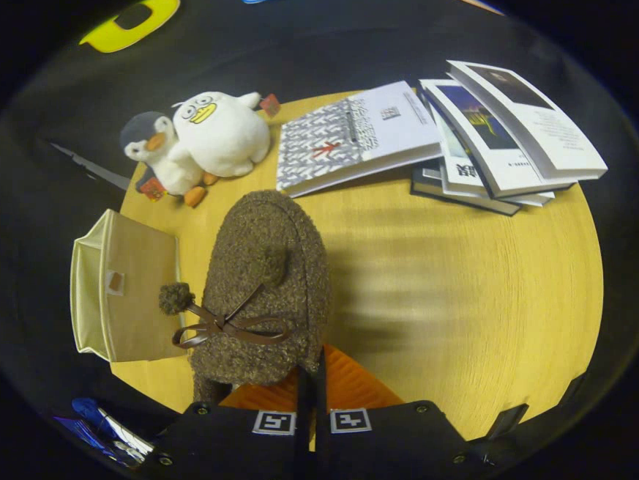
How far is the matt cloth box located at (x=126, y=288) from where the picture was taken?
The distance from the camera to the matt cloth box located at (x=126, y=288) is 276 millimetres.

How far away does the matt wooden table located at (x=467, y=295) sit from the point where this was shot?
Seen from the camera, the matt wooden table located at (x=467, y=295) lies at a depth of 266 millimetres.

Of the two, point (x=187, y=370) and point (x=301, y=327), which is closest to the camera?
Comparing how far point (x=187, y=370) and point (x=301, y=327) are from the camera, the nearer is point (x=301, y=327).

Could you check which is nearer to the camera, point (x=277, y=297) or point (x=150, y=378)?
Looking at point (x=277, y=297) and point (x=150, y=378), the camera sits closer to point (x=277, y=297).

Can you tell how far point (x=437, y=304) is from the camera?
Measured from the camera, point (x=437, y=304) is 275 millimetres away.

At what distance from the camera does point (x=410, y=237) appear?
From where the picture was taken, point (x=410, y=237) is about 312 millimetres away.

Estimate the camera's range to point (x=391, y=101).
The depth of point (x=391, y=101) is 296 millimetres.

